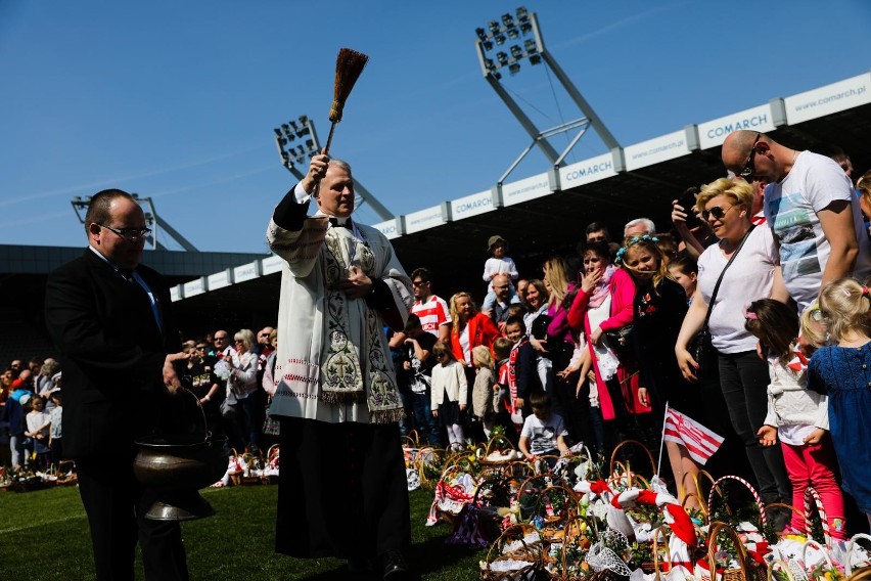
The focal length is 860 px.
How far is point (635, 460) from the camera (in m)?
4.760
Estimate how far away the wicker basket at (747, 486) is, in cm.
377.9
